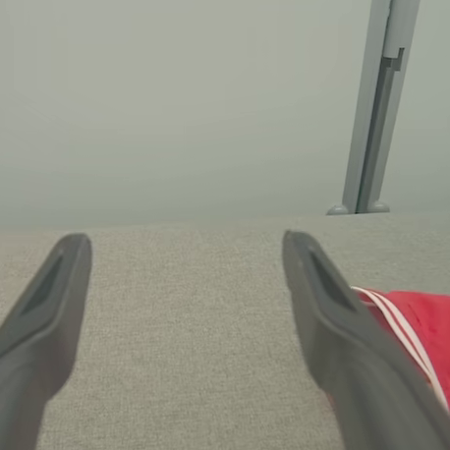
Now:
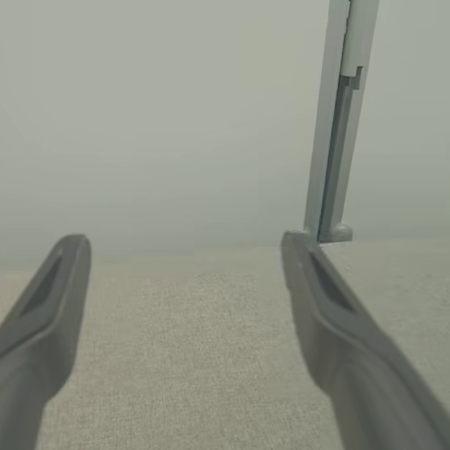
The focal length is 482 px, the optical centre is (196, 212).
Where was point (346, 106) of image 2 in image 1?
[387, 85]
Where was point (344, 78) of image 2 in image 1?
[386, 59]
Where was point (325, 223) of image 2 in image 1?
[365, 193]
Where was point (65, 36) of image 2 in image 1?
[123, 17]
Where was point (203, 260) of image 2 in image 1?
[249, 222]
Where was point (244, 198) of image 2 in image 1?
[285, 173]
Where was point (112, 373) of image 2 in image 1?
[172, 307]
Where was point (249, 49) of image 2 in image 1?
[294, 30]
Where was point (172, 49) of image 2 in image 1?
[221, 30]
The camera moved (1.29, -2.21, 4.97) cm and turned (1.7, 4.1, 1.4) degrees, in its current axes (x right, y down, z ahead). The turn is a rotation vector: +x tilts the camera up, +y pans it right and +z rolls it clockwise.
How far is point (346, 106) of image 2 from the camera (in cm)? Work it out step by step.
In image 1: (387, 85)
Lens distortion: small
Corrected for the turn = (387, 85) rotated by (-1.7, -4.1, -1.4) degrees = (344, 99)
Shift in y = 99 - 106 = -7 px, too small to triangulate
Depth ≈ 75.6 cm
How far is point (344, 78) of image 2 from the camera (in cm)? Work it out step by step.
In image 1: (386, 59)
Lens distortion: small
Corrected for the turn = (386, 59) rotated by (-1.7, -4.1, -1.4) degrees = (342, 74)
Shift in y = 74 - 78 = -4 px, too small to triangulate
Depth ≈ 74.3 cm
